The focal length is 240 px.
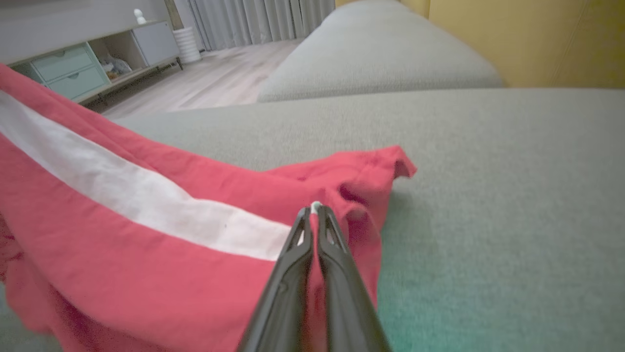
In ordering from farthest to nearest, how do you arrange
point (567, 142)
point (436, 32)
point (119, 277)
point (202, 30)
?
point (202, 30)
point (436, 32)
point (567, 142)
point (119, 277)

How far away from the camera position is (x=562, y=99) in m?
0.268

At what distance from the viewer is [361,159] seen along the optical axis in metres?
0.143

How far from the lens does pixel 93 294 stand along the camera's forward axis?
0.350 ft

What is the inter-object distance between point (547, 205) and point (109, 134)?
0.998 feet

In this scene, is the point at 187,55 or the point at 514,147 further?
the point at 187,55

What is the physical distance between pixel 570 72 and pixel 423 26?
1.798 feet

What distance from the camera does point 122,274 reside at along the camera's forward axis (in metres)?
0.114

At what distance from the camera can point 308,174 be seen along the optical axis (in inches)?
6.05

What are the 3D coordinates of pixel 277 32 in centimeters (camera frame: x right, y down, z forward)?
(-47.7, -221.9, 323.2)

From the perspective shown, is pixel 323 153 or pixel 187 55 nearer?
pixel 323 153

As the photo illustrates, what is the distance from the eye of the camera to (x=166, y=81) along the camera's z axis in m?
2.401

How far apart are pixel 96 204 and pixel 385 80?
0.521 metres

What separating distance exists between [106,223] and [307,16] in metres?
3.749

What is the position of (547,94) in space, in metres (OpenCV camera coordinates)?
(0.286, -0.124, 0.281)

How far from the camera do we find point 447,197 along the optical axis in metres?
0.168

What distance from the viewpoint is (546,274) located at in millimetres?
124

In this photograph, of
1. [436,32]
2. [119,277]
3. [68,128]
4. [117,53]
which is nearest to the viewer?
[119,277]

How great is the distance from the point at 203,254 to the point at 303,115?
0.232m

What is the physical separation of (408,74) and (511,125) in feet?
1.082

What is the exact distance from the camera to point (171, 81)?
2371 millimetres

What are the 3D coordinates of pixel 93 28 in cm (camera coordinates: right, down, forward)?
(-198.2, -151.0, 205.5)

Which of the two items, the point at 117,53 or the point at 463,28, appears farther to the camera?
the point at 117,53
